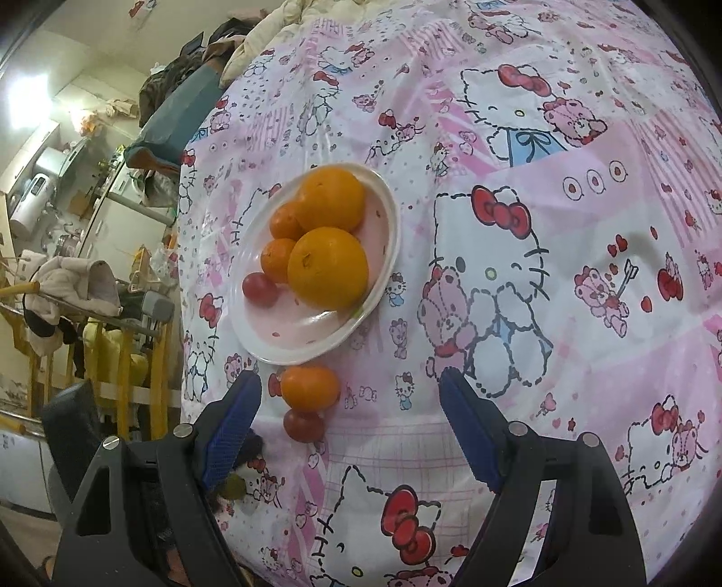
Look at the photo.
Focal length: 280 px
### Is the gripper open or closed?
The gripper is open.

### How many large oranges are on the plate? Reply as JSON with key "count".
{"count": 2}

### Which of the plate at 315,350 or the pink cartoon-print tablecloth at 541,270 is the shorter distance from the camera?
the pink cartoon-print tablecloth

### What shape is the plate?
The plate is round.

